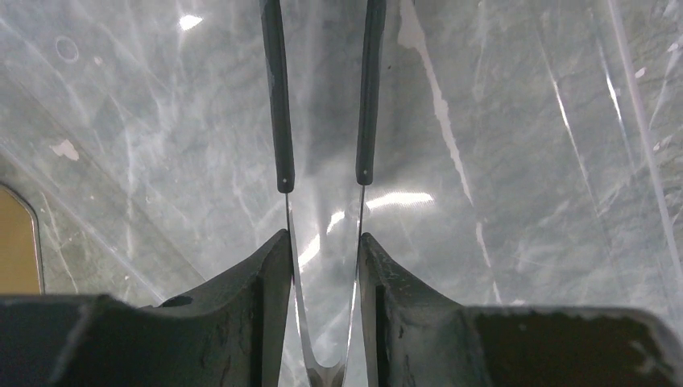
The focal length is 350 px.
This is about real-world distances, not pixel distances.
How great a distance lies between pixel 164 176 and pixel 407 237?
0.429 ft

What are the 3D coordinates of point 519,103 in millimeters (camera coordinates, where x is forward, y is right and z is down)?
(151, 78, -40)

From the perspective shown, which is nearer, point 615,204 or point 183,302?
point 183,302

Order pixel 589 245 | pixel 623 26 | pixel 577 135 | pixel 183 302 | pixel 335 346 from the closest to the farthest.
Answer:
1. pixel 183 302
2. pixel 623 26
3. pixel 577 135
4. pixel 589 245
5. pixel 335 346

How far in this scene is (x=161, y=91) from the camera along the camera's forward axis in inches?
6.24

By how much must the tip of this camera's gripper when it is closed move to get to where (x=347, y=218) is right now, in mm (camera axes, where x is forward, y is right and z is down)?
(34, 10, -5)

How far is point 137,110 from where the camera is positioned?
0.16 meters

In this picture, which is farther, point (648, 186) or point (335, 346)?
point (335, 346)

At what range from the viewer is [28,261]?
203mm

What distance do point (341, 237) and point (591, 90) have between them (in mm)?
133

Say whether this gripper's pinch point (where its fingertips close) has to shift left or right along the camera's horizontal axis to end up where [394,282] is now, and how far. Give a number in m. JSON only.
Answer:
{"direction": "right", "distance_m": 0.020}

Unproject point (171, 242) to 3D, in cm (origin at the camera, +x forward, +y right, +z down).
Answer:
(19.8, -9.7, 2.7)

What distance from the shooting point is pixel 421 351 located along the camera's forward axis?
0.146ft

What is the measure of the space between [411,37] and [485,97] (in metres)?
0.04

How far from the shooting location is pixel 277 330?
10.8 centimetres

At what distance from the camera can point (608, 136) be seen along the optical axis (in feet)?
0.51

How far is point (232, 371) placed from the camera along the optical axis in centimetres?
6.7

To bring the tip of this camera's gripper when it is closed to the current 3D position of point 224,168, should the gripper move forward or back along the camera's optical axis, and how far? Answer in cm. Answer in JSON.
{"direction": "forward", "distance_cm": 2.5}

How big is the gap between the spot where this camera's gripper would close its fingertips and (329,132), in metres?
0.05

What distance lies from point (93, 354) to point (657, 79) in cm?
20.1

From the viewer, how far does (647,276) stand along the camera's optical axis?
0.617 feet

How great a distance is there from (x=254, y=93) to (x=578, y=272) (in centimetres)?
19.4

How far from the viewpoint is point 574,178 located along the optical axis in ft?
0.54

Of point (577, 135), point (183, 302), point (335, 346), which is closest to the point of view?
point (183, 302)

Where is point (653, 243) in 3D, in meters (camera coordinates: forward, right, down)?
(0.178, 0.162, 0.025)

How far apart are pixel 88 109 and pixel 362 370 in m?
0.22

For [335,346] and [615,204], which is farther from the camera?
[335,346]
